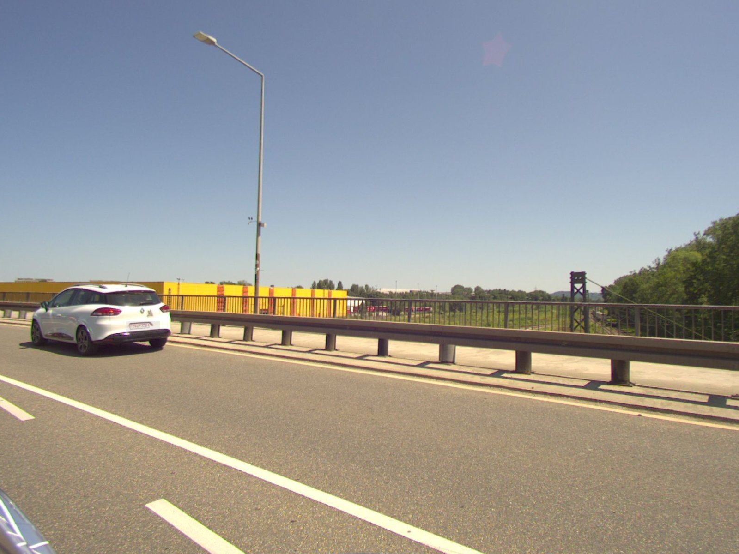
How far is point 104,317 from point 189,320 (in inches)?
119

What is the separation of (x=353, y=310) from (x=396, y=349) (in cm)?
294

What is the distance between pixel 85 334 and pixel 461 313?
26.3 ft

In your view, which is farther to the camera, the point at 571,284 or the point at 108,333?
the point at 571,284

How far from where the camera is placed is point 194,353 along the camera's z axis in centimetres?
979

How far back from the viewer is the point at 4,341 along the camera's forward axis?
39.2 feet

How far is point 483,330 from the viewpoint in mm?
7050

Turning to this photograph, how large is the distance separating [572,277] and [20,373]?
1230 centimetres

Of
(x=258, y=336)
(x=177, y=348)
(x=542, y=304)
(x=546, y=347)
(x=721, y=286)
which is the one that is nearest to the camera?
(x=546, y=347)

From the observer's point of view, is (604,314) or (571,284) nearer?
(604,314)

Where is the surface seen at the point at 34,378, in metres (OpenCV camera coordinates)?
(-5.27, 1.56, 7.23)

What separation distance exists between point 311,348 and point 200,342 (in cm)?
305

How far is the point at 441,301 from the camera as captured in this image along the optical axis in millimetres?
10908

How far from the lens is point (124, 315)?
29.4 feet

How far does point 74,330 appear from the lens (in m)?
9.58

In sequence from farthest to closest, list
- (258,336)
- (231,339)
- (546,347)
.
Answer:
1. (258,336)
2. (231,339)
3. (546,347)

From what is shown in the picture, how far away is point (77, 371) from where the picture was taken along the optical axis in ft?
25.4

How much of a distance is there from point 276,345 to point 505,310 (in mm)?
5074

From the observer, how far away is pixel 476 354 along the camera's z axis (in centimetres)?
886

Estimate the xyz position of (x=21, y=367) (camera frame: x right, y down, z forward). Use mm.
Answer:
(-6193, 1563, 8178)

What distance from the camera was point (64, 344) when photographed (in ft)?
34.1

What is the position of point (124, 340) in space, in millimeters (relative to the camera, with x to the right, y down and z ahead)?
(-4719, 1196, 8859)

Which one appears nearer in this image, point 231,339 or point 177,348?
point 177,348
